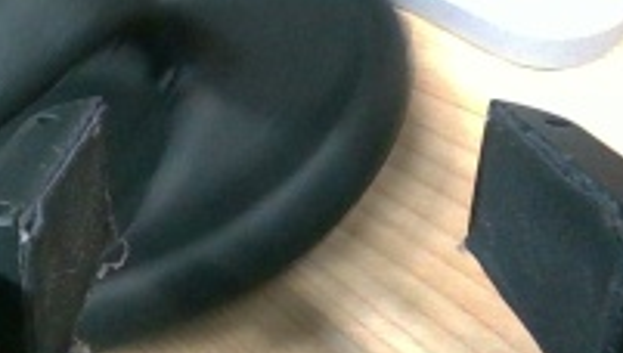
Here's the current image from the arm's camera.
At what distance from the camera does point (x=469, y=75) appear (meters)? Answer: 0.181 meters
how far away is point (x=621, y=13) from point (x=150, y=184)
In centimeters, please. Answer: 12.0 centimeters
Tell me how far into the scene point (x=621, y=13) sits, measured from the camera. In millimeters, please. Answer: 170 millimeters
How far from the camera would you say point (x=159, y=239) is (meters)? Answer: 0.145 meters
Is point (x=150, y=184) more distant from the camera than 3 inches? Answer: Yes
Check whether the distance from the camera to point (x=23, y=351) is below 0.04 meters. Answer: No
